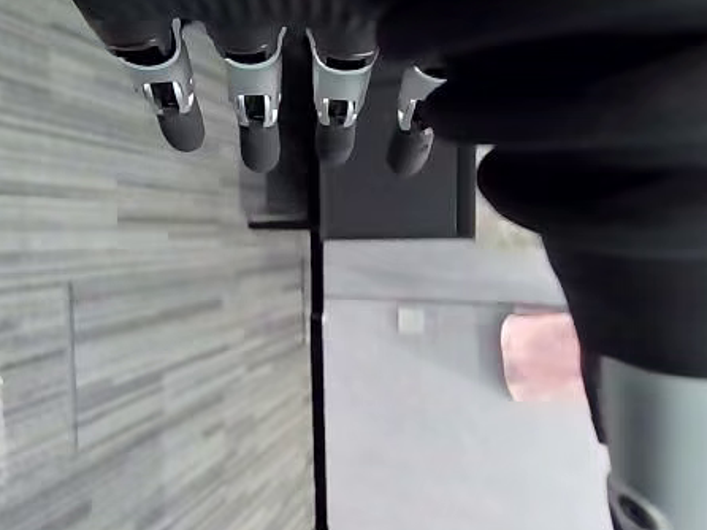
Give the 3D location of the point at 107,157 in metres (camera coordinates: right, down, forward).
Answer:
(-0.416, -0.180, 0.761)

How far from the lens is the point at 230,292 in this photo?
109.5 centimetres

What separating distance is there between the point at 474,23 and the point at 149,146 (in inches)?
35.62

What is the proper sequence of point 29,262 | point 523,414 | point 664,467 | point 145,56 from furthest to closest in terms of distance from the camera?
point 523,414, point 29,262, point 145,56, point 664,467

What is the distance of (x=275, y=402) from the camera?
4.305 feet

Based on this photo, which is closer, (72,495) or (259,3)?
(259,3)

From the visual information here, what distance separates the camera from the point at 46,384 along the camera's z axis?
688mm

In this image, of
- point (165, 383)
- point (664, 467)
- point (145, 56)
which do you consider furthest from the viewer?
point (165, 383)

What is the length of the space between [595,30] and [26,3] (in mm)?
819

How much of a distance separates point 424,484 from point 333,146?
1603mm

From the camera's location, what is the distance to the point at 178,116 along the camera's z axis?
14.2 centimetres

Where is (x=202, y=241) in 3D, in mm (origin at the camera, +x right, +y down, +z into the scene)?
(-324, -49, 990)

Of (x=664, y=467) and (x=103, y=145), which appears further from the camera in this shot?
(x=103, y=145)

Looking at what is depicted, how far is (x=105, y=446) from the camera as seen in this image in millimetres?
796

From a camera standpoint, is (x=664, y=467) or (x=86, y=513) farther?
(x=86, y=513)

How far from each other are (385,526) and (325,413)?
0.395m

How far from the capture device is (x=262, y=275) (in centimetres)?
122.3

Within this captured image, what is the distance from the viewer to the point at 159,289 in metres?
0.889

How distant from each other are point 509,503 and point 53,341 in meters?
1.339

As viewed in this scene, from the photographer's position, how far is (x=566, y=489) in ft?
4.704

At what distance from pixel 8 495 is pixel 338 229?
0.785m

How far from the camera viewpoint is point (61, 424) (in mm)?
716

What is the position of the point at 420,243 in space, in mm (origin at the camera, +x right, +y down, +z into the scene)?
(210, -70, 1535)
